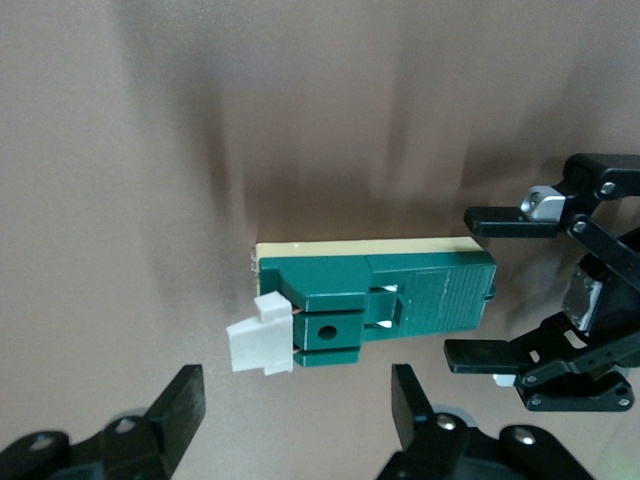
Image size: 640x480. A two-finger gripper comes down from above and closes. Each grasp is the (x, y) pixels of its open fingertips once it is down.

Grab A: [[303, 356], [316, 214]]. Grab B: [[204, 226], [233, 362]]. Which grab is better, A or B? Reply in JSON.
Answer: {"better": "A", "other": "off_balance"}

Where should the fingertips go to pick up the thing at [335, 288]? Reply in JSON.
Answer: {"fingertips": [[343, 222], [392, 341]]}

